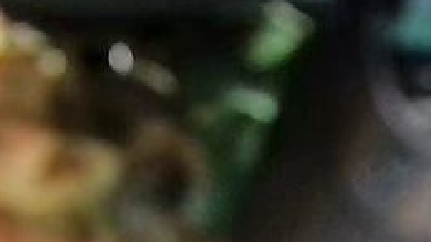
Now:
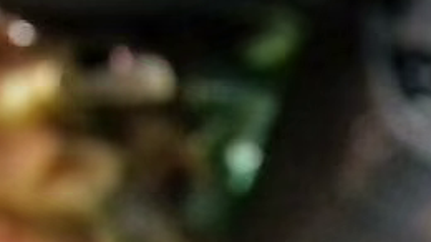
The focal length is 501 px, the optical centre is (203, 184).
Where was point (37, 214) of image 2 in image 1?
moved
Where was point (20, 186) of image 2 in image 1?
moved
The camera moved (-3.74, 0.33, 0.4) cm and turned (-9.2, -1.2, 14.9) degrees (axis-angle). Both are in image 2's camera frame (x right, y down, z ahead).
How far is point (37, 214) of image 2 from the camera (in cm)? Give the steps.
In image 1: it moved, so can't triangulate
Estimated depth ≈ 6.5 cm
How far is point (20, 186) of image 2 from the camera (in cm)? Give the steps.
In image 1: it moved, so can't triangulate
Estimated depth ≈ 6.4 cm
